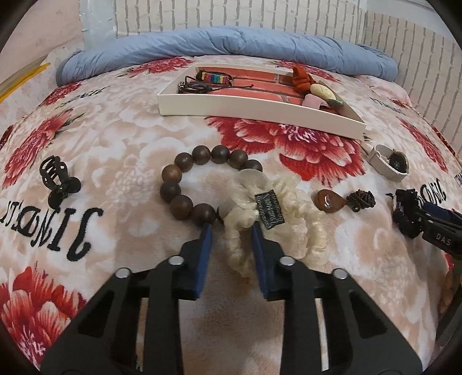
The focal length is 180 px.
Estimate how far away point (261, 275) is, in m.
0.07
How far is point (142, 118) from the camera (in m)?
0.23
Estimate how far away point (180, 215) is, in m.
0.13
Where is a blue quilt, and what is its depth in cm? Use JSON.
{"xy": [332, 55], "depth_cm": 60.5}
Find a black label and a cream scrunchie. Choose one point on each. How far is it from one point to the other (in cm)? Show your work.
Black label: at (268, 206), depth ≈ 11.9 cm
Cream scrunchie: at (239, 214), depth ≈ 11.6 cm
Difference in the image plane ≈ 2.0 cm
Depth difference = 11.9 - 11.6 = 0.3 cm
Distance = sqrt(difference in the image plane^2 + depth difference^2) = sqrt(2.0^2 + 0.3^2) = 2.0 cm
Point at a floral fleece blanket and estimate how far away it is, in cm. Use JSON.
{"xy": [103, 124], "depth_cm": 22.8}
